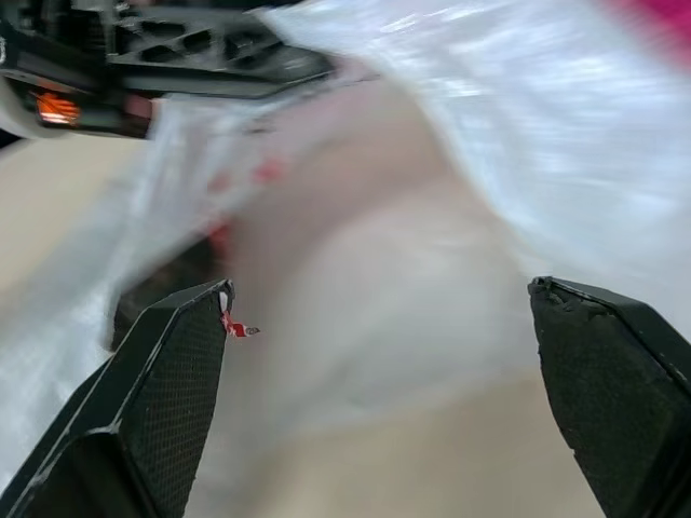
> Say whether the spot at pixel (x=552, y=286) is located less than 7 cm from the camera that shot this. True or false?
False.
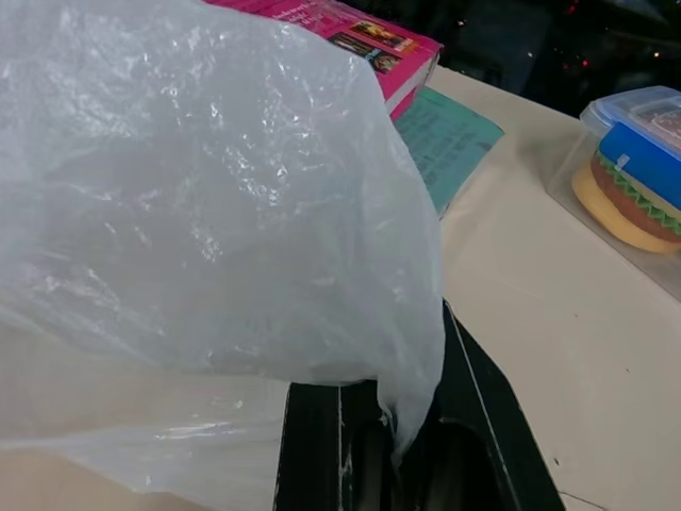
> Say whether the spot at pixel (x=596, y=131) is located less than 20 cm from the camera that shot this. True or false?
False.
